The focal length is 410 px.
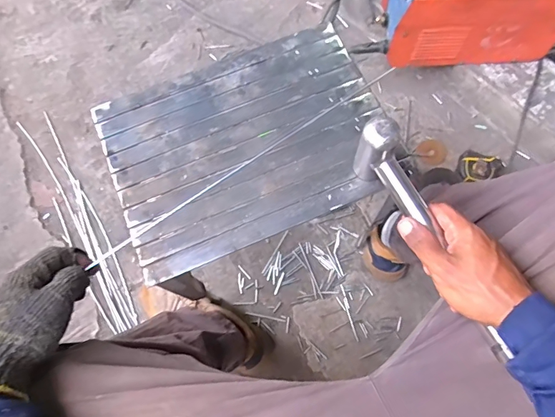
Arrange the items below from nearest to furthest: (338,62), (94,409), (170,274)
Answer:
(94,409), (170,274), (338,62)

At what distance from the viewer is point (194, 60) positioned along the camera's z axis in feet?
3.391

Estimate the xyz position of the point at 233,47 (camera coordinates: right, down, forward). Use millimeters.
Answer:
(-112, -411, 1041)

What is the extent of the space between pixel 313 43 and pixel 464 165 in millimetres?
490

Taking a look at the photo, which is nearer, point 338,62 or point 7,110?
point 338,62

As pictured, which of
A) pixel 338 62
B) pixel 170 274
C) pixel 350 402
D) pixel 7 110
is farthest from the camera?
pixel 7 110

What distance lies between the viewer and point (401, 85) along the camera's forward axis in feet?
3.218

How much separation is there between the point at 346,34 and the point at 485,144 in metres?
0.441

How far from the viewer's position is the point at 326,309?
0.819m

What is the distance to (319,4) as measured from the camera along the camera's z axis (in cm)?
107.3

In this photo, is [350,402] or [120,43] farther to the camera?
[120,43]

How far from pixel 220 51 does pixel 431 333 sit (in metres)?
0.874

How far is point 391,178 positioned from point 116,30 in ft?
3.130

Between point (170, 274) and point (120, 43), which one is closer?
point (170, 274)

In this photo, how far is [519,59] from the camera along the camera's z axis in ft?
2.850

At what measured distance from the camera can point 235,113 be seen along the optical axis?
1.725 ft

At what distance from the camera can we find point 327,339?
797 mm

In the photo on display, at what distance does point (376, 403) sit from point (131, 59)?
98.8 cm

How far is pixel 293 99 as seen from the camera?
1.738ft

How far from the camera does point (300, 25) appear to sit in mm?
1065

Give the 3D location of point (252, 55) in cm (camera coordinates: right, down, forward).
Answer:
(-3.4, -20.7, 55.3)

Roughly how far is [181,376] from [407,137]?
2.431 feet

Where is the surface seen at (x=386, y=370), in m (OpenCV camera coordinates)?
(0.107, 0.158, 0.398)
